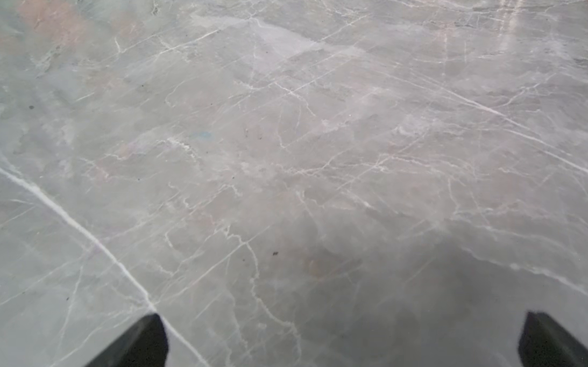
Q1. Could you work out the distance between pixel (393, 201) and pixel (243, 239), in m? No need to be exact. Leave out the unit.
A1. 0.08

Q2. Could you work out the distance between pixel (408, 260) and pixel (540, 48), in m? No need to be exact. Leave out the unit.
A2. 0.18

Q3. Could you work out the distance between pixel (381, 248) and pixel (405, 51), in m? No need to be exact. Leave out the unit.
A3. 0.15

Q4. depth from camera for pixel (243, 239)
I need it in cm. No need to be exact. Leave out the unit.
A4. 20

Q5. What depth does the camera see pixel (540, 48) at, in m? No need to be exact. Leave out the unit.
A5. 0.23

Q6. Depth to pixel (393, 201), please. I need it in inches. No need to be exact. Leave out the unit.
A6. 8

